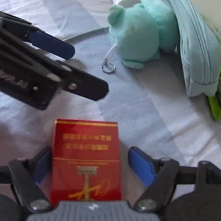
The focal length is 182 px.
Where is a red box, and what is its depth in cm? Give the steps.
Position in the image: (86, 160)
Edge pixels: (51, 162), (119, 162)
Apparent span = 119 - 51 = 68 px
Actual span: about 4.5 cm
Depth = focal length * actual span / apparent span = 182 * 4.5 / 68 = 12.0 cm
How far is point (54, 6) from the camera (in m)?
0.243
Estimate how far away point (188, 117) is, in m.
0.178
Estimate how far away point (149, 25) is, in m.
0.181
